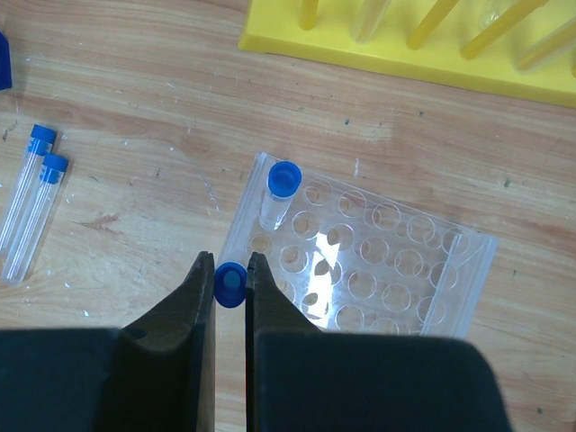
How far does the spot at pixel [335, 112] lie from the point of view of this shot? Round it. roughly 0.24 meters
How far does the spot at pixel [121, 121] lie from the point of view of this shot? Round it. roughly 0.23 meters
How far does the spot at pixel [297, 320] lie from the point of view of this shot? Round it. roughly 0.08 meters
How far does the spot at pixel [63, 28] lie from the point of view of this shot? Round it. roughly 0.23 meters
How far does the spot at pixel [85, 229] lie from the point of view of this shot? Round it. roughly 0.23 meters
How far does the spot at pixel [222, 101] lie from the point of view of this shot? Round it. roughly 0.24 meters
